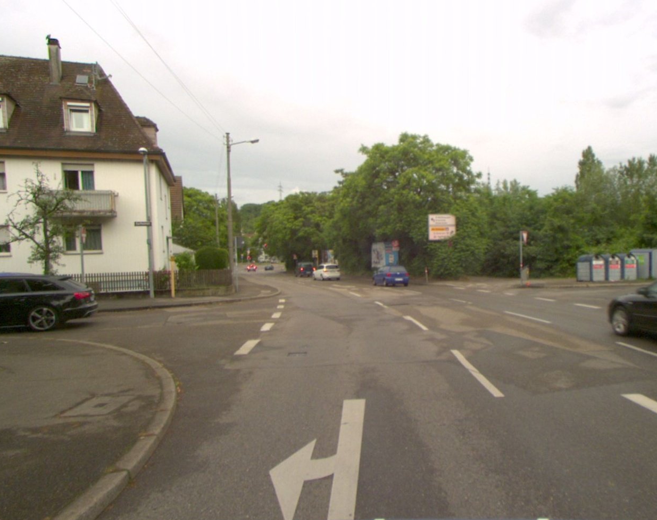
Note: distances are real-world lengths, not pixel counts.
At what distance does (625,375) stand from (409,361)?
3.35 metres

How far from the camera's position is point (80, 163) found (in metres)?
24.3

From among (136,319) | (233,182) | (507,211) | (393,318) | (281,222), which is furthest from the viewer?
(281,222)

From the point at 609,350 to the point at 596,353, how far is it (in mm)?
364

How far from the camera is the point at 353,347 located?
9.88 meters

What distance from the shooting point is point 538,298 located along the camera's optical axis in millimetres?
20126

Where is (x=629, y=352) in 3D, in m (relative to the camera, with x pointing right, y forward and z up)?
(5.50, 8.16, -1.68)

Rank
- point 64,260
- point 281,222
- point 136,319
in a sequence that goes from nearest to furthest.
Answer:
point 136,319 → point 64,260 → point 281,222

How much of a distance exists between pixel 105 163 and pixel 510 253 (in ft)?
95.0

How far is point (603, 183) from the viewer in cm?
3941

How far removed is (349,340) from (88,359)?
4.97 m

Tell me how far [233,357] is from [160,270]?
1700 centimetres

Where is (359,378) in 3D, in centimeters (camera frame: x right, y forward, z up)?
(53, 721, -178)

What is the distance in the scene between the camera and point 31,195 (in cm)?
2067

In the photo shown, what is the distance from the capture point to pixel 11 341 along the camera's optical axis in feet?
41.6

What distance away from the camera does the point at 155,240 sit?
2503 cm

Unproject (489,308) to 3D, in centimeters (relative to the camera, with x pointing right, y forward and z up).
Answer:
(585, 1665, -171)

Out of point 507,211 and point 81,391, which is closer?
point 81,391

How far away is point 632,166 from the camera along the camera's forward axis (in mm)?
36849

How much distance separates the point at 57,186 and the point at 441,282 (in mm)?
21973

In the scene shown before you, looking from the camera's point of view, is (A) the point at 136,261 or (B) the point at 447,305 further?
(A) the point at 136,261

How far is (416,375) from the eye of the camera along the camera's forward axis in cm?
718

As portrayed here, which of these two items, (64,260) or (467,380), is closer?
(467,380)
